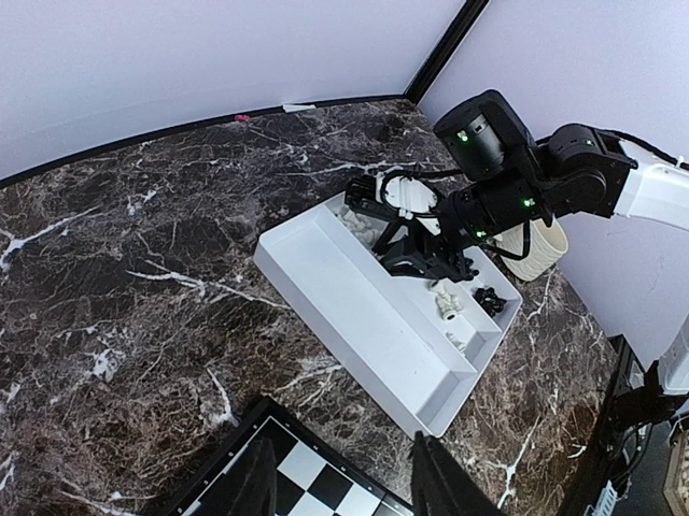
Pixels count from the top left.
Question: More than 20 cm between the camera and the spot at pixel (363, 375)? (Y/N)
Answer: Y

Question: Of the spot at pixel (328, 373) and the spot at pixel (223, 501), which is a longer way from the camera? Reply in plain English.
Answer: Checking the spot at pixel (328, 373) against the spot at pixel (223, 501), the farther from the camera turns out to be the spot at pixel (328, 373).

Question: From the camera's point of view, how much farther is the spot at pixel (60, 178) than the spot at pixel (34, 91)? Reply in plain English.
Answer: Along the optical axis, the spot at pixel (60, 178) is offset behind the spot at pixel (34, 91) by 6.1 cm.

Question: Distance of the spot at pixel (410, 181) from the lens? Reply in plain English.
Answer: The range from the camera to the spot at pixel (410, 181) is 36.0 cm.

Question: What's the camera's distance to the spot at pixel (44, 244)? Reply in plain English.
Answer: The z-distance from the camera to the spot at pixel (44, 244) is 29.2 cm.

